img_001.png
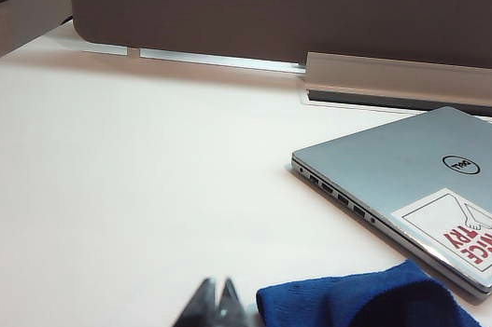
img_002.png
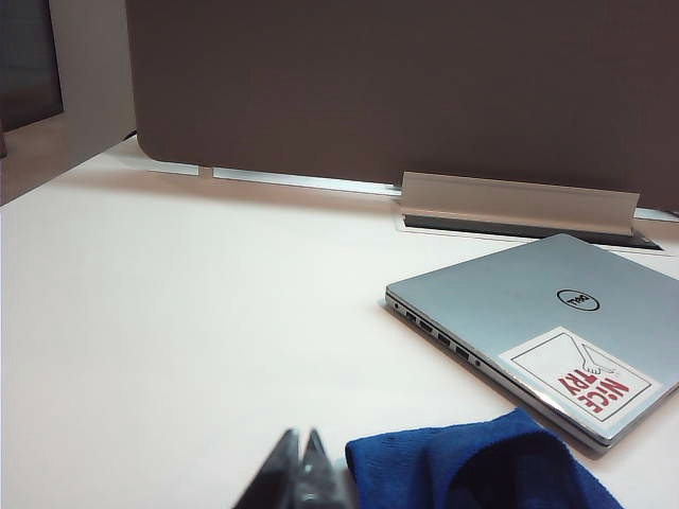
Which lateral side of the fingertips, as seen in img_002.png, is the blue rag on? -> Right
